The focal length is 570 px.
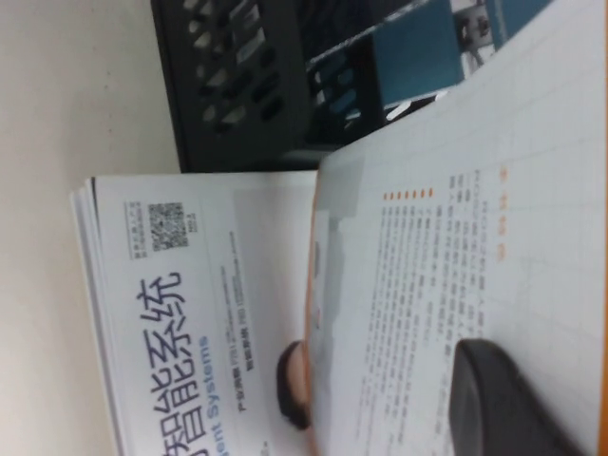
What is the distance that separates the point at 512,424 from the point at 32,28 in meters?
0.34

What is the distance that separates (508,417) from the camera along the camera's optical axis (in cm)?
8.1

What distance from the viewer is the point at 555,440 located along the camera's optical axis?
7.5cm

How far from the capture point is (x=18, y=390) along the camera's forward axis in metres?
0.28

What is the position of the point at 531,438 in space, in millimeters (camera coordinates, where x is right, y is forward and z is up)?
(30, 76, -27)

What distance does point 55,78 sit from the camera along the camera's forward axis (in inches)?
12.89

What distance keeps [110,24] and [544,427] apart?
353 mm

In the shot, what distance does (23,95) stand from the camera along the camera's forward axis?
314mm

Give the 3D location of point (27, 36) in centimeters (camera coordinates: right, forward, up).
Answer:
(-15.3, 32.3, 11.1)

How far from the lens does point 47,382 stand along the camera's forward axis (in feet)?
0.94

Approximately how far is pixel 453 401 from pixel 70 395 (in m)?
0.23

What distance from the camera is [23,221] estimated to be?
29.5cm

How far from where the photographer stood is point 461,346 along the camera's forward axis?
109 millimetres

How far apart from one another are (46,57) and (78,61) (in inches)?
0.70

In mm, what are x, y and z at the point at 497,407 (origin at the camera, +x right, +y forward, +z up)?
(29, 84, -25)

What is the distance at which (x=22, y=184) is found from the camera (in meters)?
0.30

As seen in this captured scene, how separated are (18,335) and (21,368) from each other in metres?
0.02
